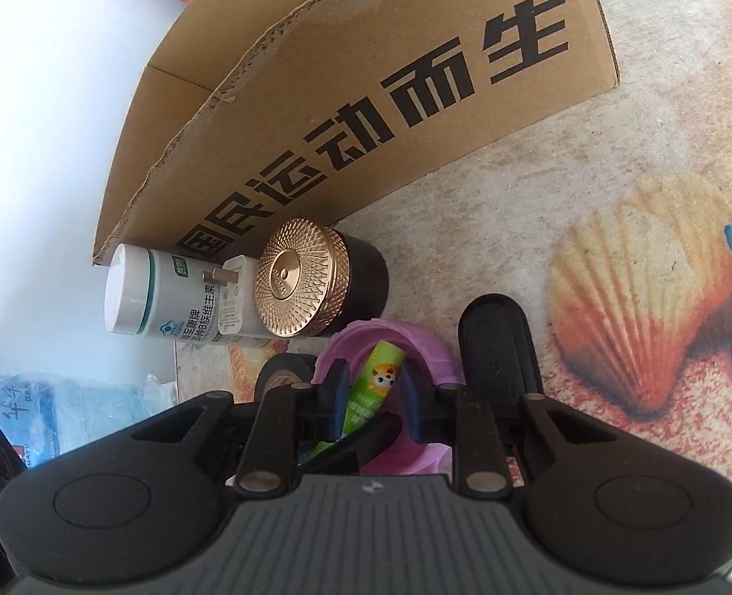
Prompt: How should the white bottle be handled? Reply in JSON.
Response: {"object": "white bottle", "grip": "gently around the body", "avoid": "squeezing hard or pulling on the cap"}

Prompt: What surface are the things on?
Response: They are on a surface with a seashell and sand print.

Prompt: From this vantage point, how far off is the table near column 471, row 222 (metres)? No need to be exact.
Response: ~0.17m

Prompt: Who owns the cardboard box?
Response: The photo can't tell me who owns the cardboard box.

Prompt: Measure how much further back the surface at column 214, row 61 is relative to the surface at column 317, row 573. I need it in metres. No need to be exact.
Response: ~0.26m

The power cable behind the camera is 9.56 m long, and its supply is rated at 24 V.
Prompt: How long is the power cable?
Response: The power cable is 9.56 m long.

